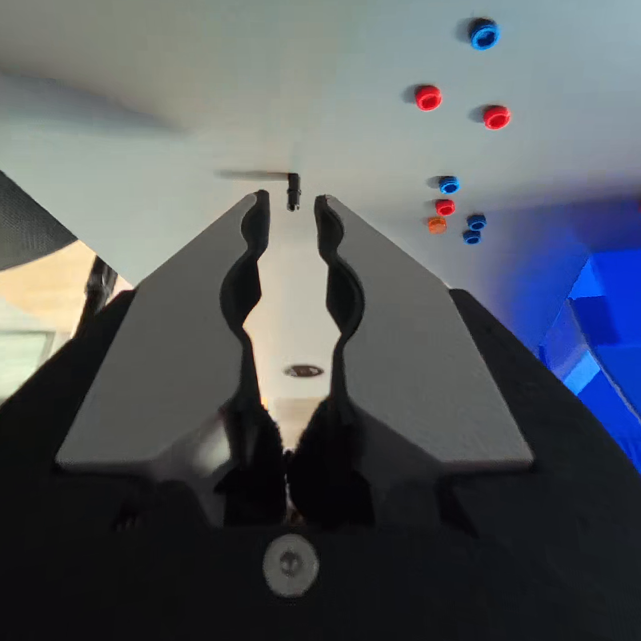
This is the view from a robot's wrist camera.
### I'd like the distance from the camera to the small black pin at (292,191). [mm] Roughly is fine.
About 177 mm.

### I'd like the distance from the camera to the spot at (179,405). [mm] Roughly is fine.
About 73 mm.

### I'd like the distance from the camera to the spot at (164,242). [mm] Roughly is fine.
About 221 mm.

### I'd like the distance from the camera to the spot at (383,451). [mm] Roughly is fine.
About 72 mm.

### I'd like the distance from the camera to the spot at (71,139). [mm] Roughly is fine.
About 158 mm.

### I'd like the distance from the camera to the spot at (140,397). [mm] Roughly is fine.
About 74 mm.

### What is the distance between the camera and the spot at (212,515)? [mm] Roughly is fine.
About 93 mm.

